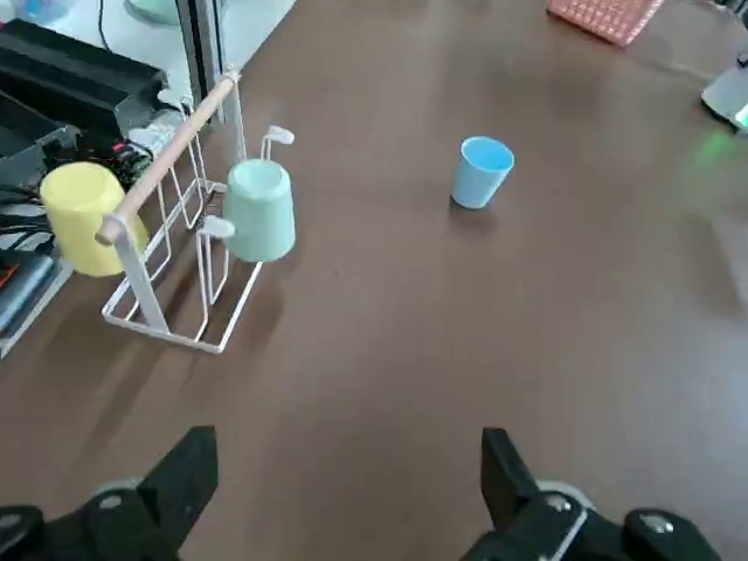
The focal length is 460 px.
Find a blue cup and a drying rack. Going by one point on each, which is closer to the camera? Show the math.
Blue cup: at (486, 163), depth ~ 67.3 cm
Drying rack: at (115, 233), depth ~ 33.7 cm
Compare the depths: 33.7 < 67.3
Answer: drying rack
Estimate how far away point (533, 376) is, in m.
0.54
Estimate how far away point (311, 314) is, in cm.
53.0
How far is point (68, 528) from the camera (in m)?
0.09
